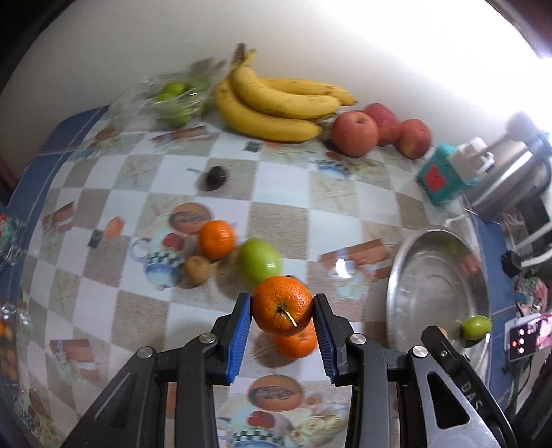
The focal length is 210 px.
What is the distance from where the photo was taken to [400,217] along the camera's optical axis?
0.256 metres

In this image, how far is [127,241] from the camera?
19.3 cm

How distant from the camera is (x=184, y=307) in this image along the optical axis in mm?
179

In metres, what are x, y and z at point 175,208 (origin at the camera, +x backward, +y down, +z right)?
(-0.217, -0.038, -0.118)

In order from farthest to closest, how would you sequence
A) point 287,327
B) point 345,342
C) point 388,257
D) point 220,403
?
1. point 388,257
2. point 220,403
3. point 287,327
4. point 345,342

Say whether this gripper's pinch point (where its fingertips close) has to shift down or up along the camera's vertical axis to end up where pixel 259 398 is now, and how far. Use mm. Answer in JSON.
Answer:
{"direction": "down", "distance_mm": 108}

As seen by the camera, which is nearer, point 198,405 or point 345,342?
point 198,405

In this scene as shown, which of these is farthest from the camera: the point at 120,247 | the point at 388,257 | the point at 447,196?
the point at 447,196

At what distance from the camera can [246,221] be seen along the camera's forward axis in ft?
0.727

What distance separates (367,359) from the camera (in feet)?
0.202

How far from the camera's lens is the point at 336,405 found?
15.8cm

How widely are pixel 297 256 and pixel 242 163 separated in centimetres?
13.5

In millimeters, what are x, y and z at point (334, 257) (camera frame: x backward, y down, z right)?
(-219, 16, 58)

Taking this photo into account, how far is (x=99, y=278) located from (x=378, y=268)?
31.8 cm

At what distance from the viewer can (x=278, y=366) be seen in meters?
0.170

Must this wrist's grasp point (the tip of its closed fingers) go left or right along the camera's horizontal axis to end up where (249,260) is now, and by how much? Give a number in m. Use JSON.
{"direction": "left", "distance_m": 0.025}

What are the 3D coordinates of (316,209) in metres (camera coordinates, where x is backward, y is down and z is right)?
(-0.238, -0.038, 0.042)

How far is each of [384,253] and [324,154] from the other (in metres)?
0.159

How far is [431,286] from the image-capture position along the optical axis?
22.3cm

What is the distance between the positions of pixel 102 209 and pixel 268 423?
1.014 feet

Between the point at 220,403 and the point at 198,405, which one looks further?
the point at 220,403

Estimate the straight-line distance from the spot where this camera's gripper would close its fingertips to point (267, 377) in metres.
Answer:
0.095

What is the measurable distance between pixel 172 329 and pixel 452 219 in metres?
0.441

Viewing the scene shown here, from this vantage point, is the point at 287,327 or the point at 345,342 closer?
the point at 345,342

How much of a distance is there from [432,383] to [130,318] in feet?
0.776

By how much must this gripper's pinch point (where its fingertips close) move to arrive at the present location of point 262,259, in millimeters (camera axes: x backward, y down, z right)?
(-43, -21, -14)

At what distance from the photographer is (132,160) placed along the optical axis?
0.758ft
